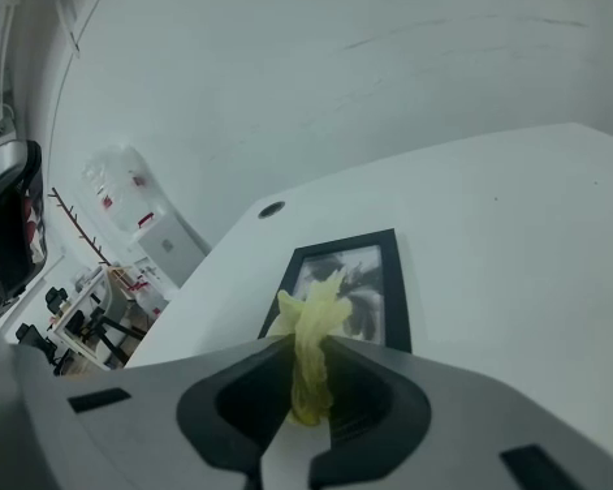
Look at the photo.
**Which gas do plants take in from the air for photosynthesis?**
Carbon dioxide

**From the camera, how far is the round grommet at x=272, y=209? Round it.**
about 17 inches

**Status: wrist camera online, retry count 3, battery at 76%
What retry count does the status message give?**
3

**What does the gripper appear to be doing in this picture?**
Holding a crumpled cloth near a picture frame

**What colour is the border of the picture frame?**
Black

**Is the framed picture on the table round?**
No, it's rectangular

